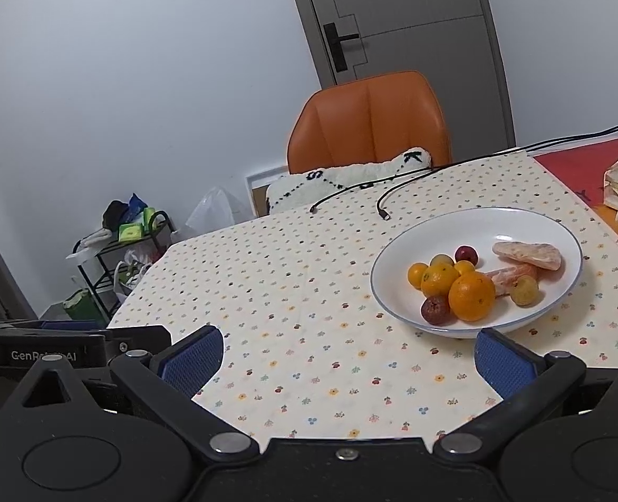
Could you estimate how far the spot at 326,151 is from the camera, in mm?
The spot at 326,151 sits about 1100 millimetres away.
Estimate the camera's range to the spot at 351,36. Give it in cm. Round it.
Around 159 centimetres.
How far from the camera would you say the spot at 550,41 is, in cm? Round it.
Estimated at 105 centimetres.
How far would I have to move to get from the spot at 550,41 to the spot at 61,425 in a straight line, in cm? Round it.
It's about 154 centimetres.
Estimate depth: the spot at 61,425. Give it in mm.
About 55 millimetres.
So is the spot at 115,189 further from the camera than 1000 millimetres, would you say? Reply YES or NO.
YES
